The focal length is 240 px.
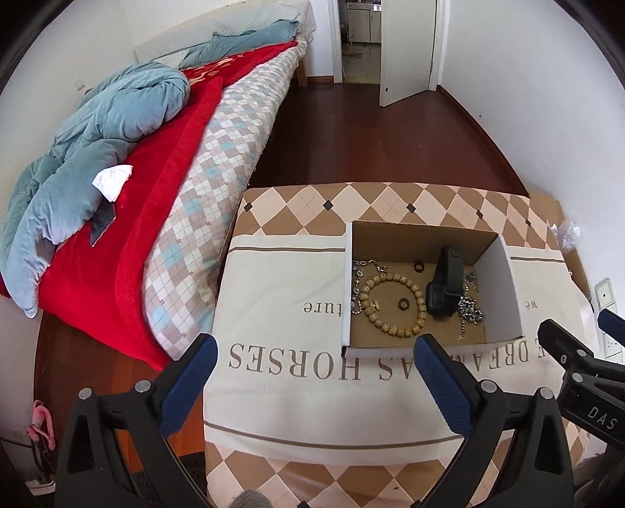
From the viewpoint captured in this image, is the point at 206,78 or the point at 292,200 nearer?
the point at 292,200

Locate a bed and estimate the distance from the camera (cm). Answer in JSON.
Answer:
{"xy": [219, 164], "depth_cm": 40.5}

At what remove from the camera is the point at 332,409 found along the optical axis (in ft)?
0.691

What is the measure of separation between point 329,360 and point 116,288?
0.973 feet

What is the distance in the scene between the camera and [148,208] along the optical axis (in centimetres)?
30.4

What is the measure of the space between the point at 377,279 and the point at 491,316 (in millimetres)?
148

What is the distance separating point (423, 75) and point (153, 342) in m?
2.337

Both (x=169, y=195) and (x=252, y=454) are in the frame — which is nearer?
(x=252, y=454)

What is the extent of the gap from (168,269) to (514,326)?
1.379ft

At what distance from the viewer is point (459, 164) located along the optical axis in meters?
1.034

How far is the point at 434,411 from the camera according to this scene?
7.70 inches

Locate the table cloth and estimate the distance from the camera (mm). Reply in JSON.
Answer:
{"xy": [281, 313], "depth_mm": 267}

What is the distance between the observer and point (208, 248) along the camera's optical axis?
34.2 centimetres

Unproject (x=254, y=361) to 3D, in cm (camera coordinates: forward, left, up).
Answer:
(24.1, 6.5, -10.5)

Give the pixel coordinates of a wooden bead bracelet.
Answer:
(395,299)

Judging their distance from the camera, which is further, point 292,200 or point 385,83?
point 385,83

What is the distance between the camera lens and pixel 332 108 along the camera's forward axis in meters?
1.380

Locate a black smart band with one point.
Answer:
[445,289]

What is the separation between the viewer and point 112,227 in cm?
29.0

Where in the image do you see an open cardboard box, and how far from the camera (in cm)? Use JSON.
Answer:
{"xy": [504, 289], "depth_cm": 19.7}

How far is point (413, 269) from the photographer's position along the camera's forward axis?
276mm

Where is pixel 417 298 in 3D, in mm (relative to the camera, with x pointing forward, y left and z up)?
(254, -118, -38)
